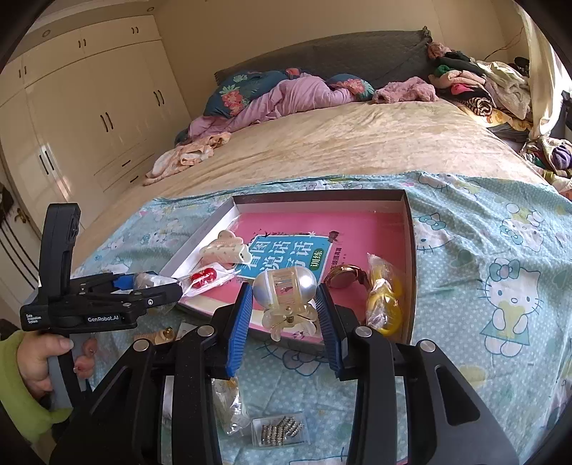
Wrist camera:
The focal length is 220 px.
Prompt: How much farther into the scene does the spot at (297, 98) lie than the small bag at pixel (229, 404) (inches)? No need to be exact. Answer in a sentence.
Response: That's about 42 in.

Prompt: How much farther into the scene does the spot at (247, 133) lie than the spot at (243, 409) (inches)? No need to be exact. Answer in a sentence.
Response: That's about 39 in.

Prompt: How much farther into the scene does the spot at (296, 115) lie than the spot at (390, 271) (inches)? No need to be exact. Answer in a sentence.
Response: That's about 40 in.

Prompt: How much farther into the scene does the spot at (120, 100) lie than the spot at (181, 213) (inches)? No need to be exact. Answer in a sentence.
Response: That's about 40 in.

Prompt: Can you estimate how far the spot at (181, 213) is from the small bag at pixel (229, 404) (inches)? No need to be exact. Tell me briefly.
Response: About 18 in apart.

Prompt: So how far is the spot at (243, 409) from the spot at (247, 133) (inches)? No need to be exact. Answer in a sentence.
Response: I get 49 in.

